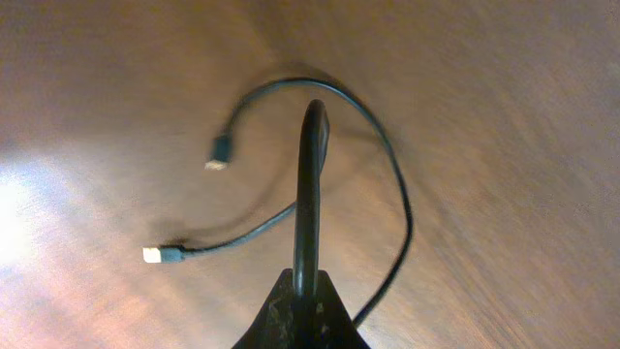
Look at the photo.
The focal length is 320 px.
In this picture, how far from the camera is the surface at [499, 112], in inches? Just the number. 12.0
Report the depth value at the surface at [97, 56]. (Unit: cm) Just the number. 25.8
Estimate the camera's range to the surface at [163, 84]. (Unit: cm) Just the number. 26.7
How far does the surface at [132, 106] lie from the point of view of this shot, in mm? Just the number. 267
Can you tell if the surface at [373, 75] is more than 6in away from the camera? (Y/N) Y
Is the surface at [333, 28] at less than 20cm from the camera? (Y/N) N
